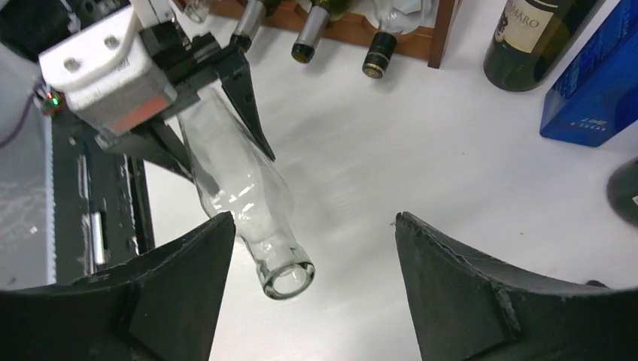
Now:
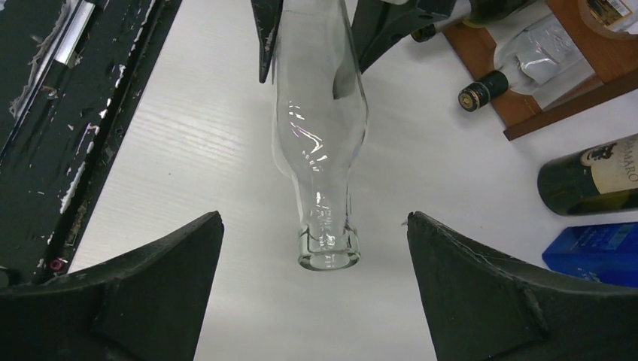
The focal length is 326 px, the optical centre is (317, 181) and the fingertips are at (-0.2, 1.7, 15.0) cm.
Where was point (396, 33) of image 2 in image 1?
[244, 96]
